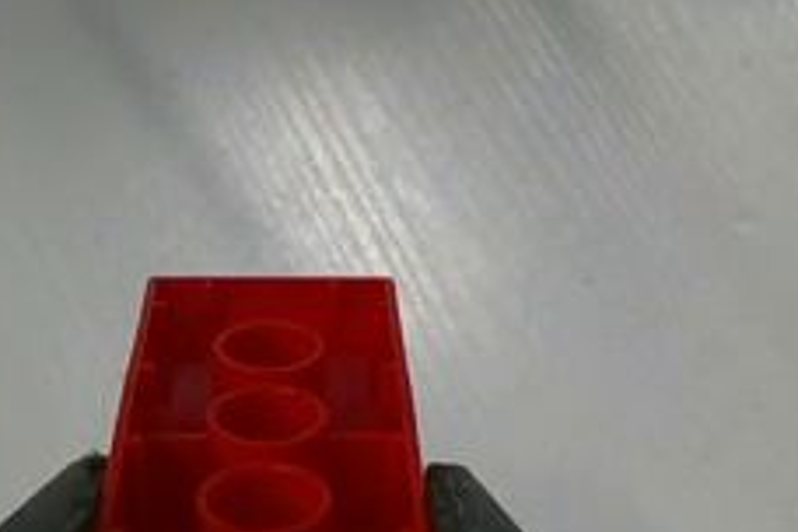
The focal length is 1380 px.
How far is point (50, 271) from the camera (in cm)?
40.8
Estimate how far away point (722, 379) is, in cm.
33.5
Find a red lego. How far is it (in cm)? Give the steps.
Location: (264, 530)
Edges: (110, 469), (421, 469)
Size in the image = 421 - 110 = 311 px
Real size ≈ 3.0 cm
Distance = focal length × real size / size in the image = 1380 × 3.0 / 311 = 13.3 cm
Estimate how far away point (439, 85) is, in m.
0.361
